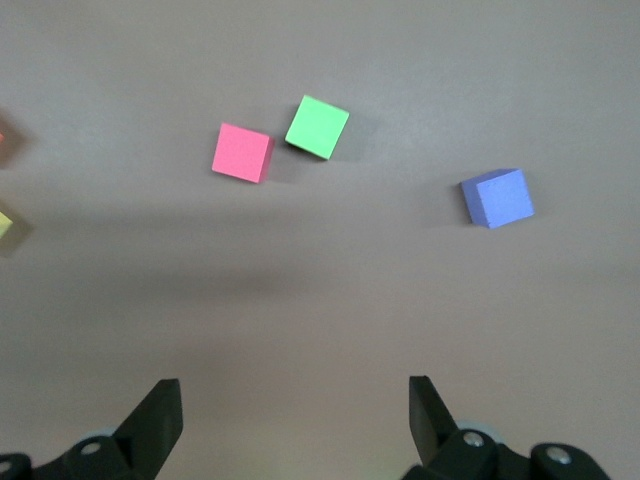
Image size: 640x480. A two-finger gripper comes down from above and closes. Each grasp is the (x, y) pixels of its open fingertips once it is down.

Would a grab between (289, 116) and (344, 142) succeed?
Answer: Yes

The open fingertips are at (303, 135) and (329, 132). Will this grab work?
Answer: No

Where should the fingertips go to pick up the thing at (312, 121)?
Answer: [[289, 116], [345, 142]]

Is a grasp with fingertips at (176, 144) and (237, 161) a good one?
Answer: No

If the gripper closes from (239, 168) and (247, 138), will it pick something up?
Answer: No

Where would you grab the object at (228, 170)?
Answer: [[215, 145], [275, 162]]

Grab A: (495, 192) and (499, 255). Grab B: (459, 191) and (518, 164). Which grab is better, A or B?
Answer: B

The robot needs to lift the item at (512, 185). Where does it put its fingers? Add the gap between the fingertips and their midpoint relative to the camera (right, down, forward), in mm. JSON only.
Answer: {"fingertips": [[485, 165], [503, 228]], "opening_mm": 88, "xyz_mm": [228, -58, 512]}

